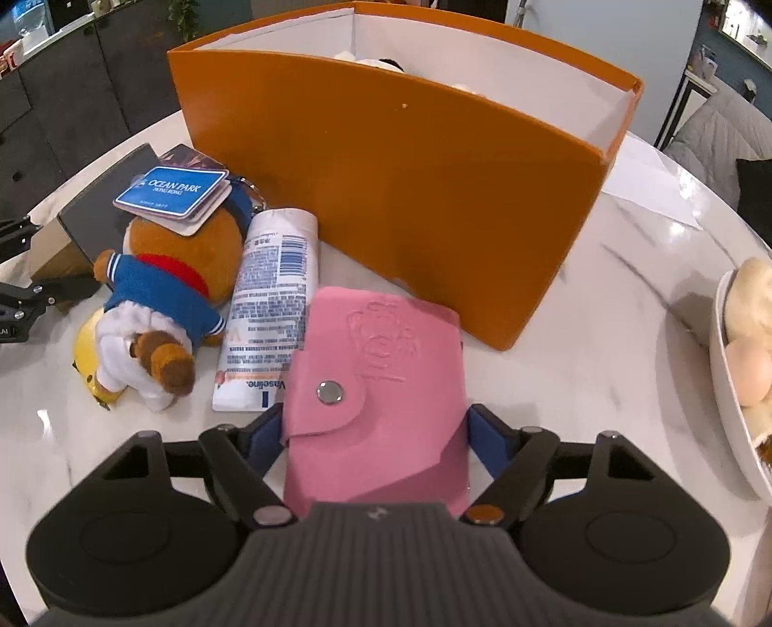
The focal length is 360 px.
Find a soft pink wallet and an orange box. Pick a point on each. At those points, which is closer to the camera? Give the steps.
Soft pink wallet: at (377, 405), depth ~ 11.8 cm
Orange box: at (410, 203), depth ~ 13.9 cm
Compare the depths: 11.8 < 13.9
Closer to the camera: soft pink wallet
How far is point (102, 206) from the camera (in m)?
0.15
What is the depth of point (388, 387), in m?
0.12
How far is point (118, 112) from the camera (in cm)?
106.4
